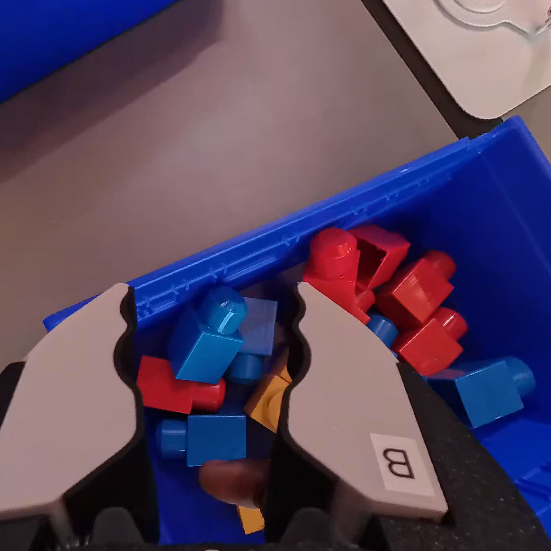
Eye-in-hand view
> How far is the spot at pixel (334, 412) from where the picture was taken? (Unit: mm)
79 millimeters
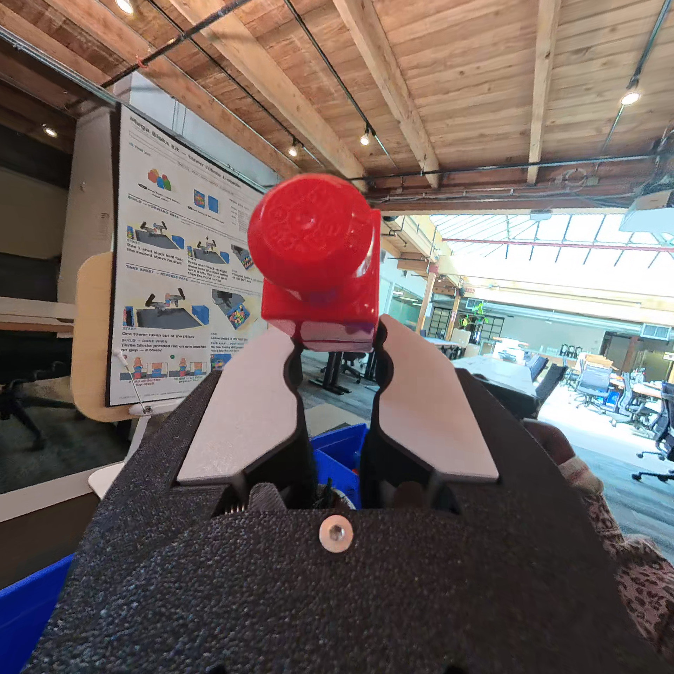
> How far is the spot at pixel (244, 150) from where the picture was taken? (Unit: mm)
4606 millimeters
